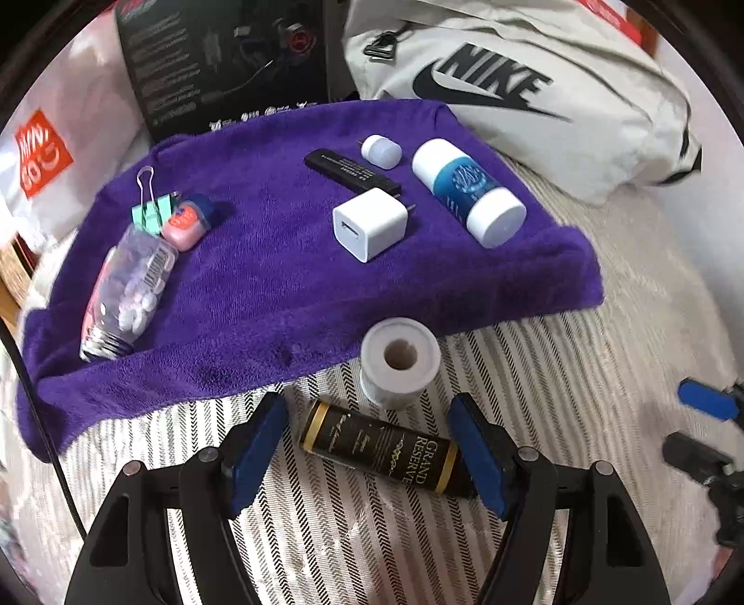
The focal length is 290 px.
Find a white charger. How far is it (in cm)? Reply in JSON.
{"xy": [372, 224], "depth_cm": 13.1}
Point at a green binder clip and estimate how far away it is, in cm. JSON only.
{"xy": [154, 209], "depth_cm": 15.3}
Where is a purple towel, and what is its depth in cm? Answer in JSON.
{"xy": [279, 279], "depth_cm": 14.5}
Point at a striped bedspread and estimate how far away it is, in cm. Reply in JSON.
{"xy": [534, 372], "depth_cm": 12.7}
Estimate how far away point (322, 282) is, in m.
0.144
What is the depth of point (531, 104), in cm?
15.3
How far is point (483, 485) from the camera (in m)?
0.072
